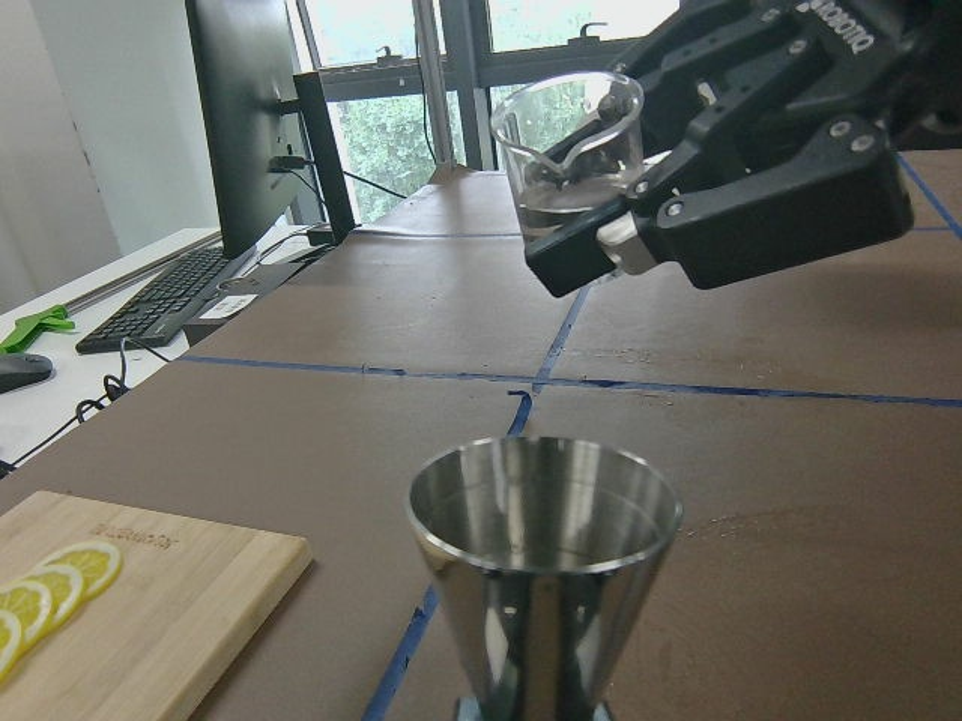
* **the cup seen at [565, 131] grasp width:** 4.5 cm
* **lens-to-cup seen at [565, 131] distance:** 23.1 cm
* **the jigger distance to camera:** 15.4 cm
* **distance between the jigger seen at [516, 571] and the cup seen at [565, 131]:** 14.6 cm
